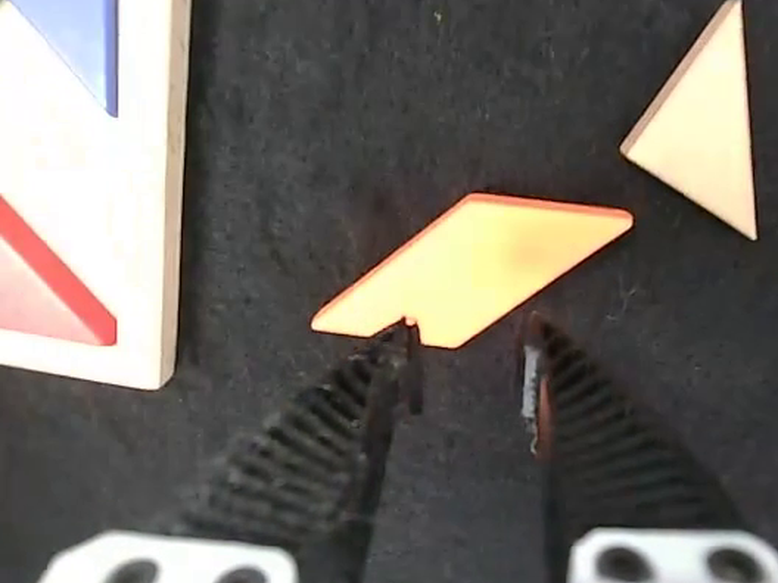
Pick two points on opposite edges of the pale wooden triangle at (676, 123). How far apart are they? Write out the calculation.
Physical size ≈ 2.2 cm
Edges: (634, 126), (748, 118)
Size in pixels = √((748 - 634)² + (126 - 118)²) = 114 px
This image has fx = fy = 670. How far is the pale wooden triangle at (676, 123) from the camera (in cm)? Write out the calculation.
Distance from the camera = focal length · physical size / size in pixels = 670 · 2.2 / 114 = 12.9 cm
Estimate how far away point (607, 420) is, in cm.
10.2
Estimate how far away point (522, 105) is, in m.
0.14
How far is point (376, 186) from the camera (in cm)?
14.9
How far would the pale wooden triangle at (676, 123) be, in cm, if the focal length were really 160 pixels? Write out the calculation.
Distance from the camera = focal length · physical size / size in pixels = 160 · 2.2 / 114 = 3.1 cm
